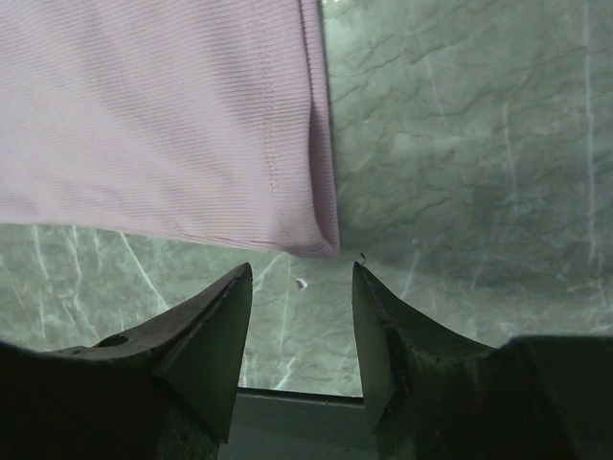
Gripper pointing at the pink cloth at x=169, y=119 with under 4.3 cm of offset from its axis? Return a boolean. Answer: False
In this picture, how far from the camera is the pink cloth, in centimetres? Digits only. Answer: 15.8
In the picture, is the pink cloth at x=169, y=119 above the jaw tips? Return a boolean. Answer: True
